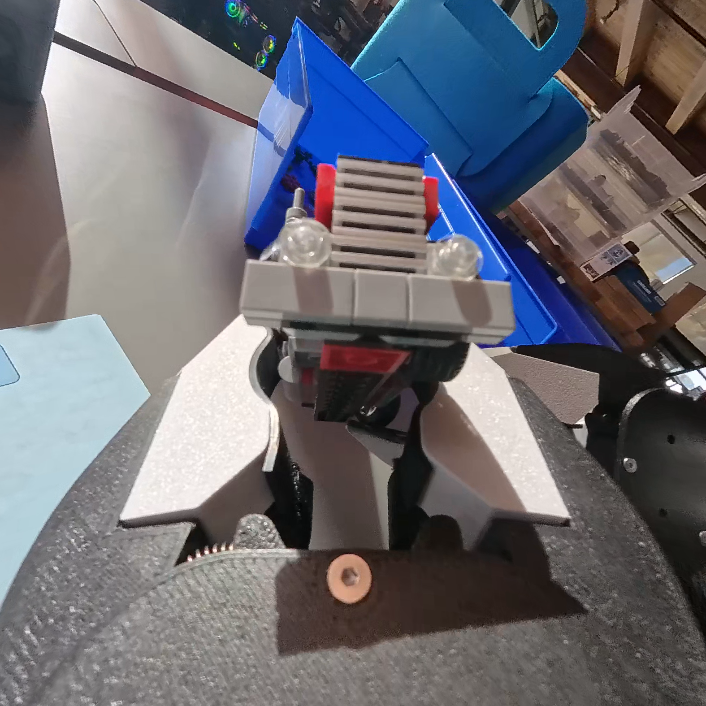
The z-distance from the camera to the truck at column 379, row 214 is 6.2 cm.
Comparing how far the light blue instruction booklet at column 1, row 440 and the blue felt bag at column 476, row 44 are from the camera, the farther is the blue felt bag.
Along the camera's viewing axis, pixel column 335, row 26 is 291.7 cm out.
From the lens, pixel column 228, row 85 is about 40.7 cm away.
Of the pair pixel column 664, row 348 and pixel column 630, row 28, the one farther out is pixel column 630, row 28.
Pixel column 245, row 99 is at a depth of 41.5 cm.
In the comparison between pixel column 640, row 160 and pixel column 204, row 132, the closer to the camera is pixel column 204, row 132.
